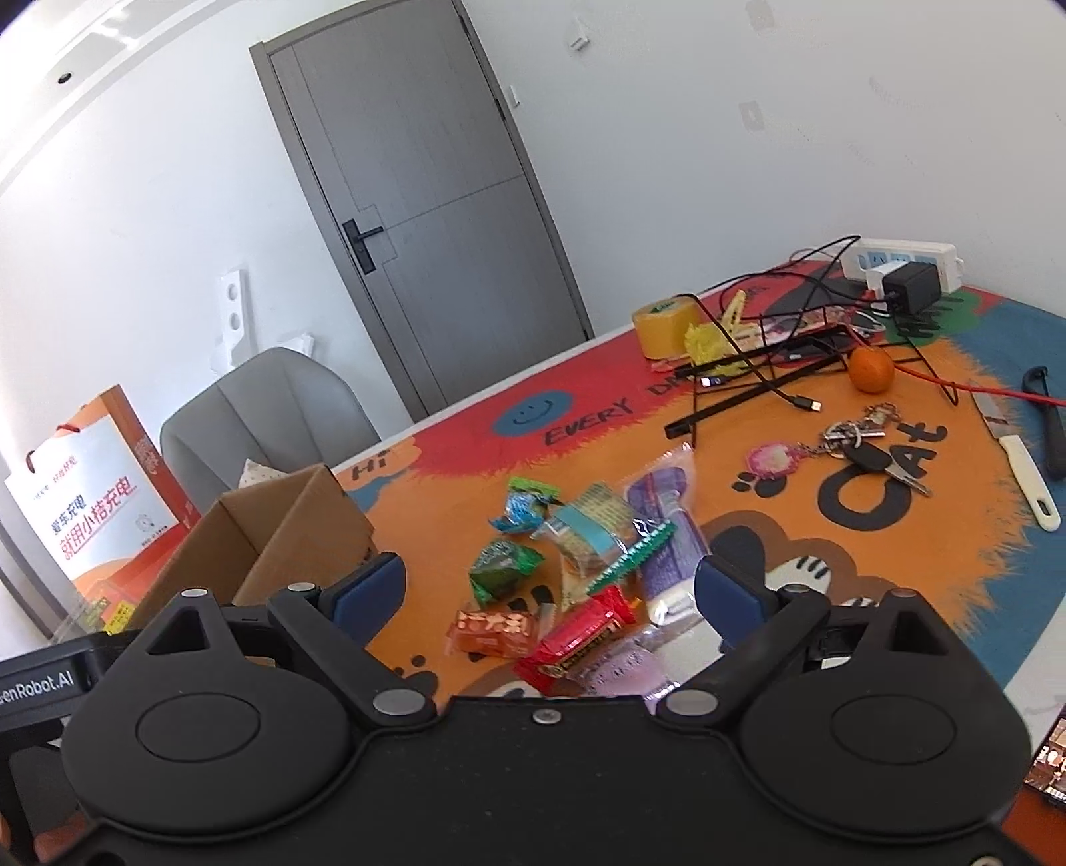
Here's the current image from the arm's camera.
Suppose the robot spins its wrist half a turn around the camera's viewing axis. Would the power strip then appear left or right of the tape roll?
left
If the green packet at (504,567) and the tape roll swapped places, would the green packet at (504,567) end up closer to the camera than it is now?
no
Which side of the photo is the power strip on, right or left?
right
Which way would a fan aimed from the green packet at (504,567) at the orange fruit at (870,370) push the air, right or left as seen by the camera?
right
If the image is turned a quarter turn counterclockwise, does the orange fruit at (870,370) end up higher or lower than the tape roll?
higher
